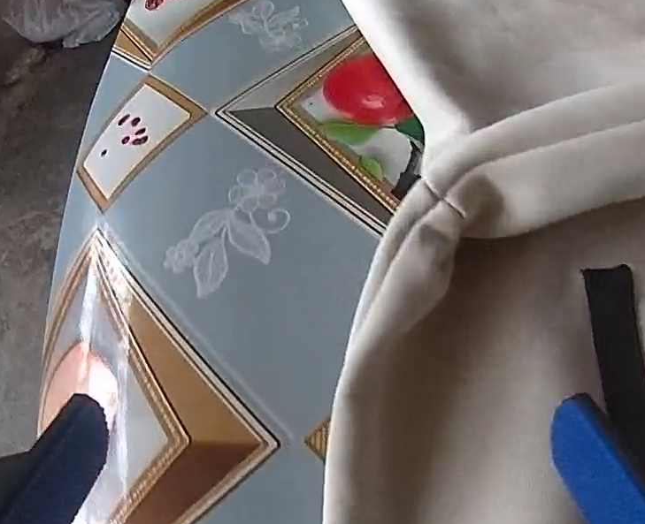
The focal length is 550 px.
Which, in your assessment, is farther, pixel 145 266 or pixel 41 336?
pixel 41 336

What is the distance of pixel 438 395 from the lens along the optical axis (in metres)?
0.149

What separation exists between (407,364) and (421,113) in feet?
0.321

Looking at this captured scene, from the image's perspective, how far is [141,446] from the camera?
161 mm

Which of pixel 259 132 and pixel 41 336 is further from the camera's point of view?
pixel 41 336

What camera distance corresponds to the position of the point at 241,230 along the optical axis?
7.90 inches

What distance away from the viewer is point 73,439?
0.304 ft

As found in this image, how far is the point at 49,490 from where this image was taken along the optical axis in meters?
0.082

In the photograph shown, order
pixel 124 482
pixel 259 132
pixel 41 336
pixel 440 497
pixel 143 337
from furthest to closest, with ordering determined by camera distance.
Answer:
1. pixel 41 336
2. pixel 259 132
3. pixel 143 337
4. pixel 124 482
5. pixel 440 497

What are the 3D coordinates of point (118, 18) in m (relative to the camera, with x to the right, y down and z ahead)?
(-0.522, -0.621, 1.220)

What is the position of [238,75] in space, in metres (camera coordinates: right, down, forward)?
(-0.041, -0.092, 0.254)

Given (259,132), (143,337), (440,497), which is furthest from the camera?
(259,132)

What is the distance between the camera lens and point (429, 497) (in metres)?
0.133

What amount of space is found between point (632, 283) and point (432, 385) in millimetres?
74

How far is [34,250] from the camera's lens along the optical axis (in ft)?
2.813

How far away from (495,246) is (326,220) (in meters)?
0.062

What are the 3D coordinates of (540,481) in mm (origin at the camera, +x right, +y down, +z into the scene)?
(57, 58, 127)

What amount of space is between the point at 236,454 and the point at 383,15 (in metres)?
0.198

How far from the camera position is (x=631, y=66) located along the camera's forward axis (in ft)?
0.651

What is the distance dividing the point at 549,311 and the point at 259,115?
149 mm

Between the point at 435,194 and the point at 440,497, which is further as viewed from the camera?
the point at 435,194

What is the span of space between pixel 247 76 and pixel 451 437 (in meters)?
0.193

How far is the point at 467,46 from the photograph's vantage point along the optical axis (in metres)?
0.216
